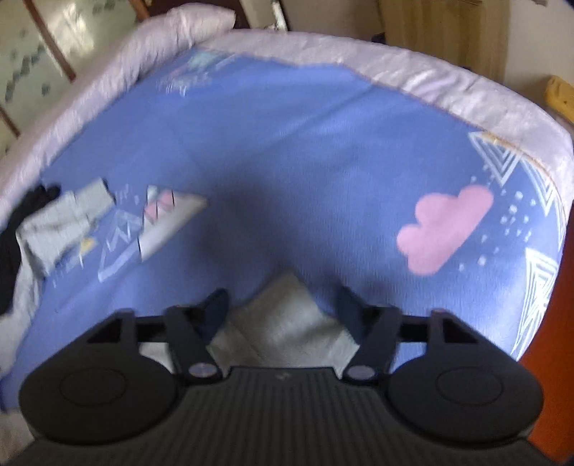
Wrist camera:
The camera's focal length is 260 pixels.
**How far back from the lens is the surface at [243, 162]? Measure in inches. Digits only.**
9.5

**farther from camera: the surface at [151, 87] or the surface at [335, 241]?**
surface at [151, 87]

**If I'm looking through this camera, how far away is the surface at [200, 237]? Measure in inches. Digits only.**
8.1

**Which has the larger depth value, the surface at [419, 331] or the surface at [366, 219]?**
surface at [366, 219]

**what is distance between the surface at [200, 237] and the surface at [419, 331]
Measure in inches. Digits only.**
6.7

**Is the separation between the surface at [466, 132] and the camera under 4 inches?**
no

